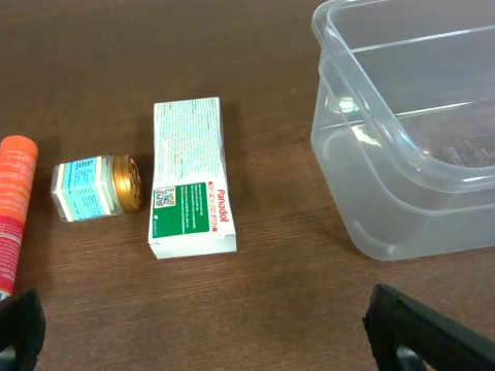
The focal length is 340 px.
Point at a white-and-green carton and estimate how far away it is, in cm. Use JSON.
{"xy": [192, 226], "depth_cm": 19.8}
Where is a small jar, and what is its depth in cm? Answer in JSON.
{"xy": [96, 181], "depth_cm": 21.2}
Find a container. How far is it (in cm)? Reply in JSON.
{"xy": [424, 137], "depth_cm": 25.2}
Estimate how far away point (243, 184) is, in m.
0.245
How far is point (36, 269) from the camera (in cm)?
22.0
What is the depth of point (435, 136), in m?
0.252
